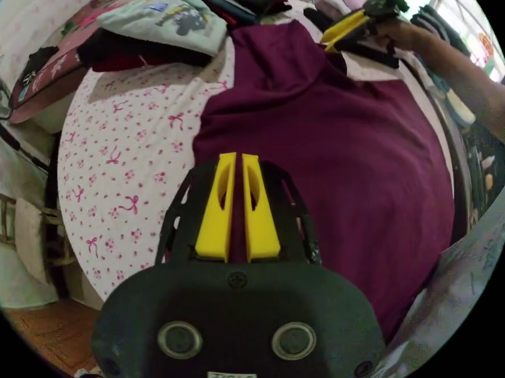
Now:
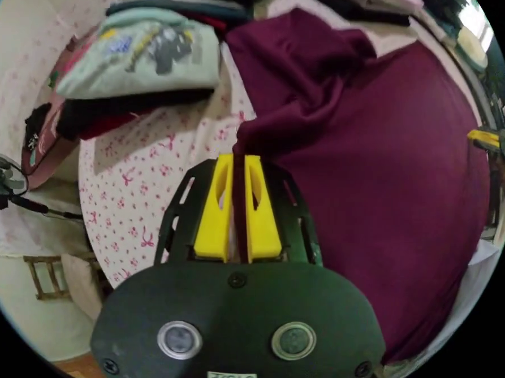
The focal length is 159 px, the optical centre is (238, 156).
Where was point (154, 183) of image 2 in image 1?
[139, 114]
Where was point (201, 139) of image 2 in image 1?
[189, 90]
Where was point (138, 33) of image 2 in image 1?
[173, 4]
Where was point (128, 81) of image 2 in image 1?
[154, 31]
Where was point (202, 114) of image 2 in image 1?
[195, 75]
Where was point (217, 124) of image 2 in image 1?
[204, 85]
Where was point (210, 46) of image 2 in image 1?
[220, 29]
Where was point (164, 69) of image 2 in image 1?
[182, 33]
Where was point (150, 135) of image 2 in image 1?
[149, 81]
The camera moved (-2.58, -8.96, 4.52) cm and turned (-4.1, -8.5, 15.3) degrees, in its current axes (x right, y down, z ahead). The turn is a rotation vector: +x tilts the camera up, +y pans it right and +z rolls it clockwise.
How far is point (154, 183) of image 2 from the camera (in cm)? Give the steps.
Match in image 1: (139, 114)
Lens distortion: too large to triangulate
Estimated depth ≈ 21.7 cm
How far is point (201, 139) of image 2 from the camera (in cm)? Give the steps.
Match in image 1: (189, 90)
Lens distortion: too large to triangulate
Estimated depth ≈ 22.3 cm
